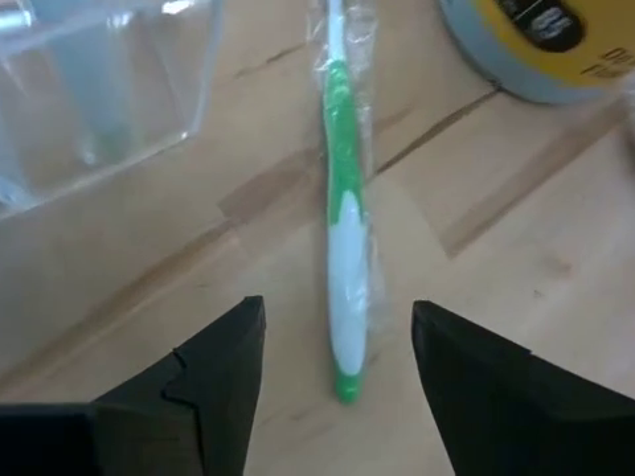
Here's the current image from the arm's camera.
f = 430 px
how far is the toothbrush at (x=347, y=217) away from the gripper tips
4.9 centimetres, roughly.
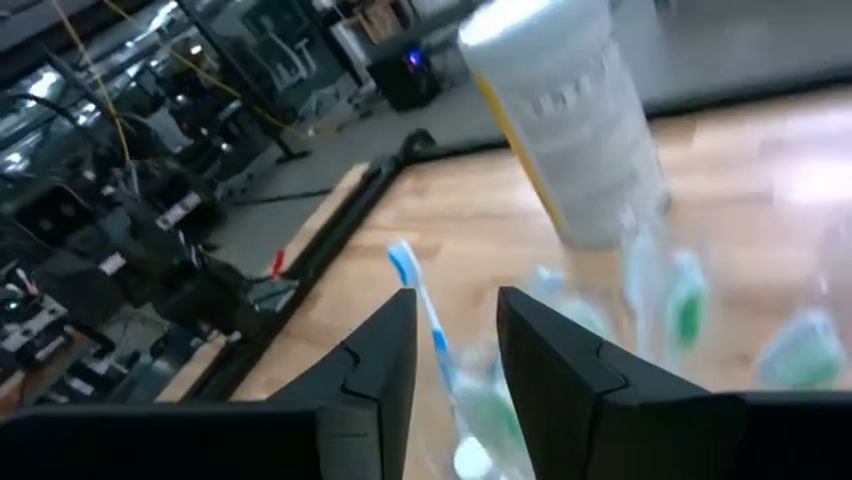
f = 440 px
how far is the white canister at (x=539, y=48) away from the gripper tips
23.8 centimetres, roughly.
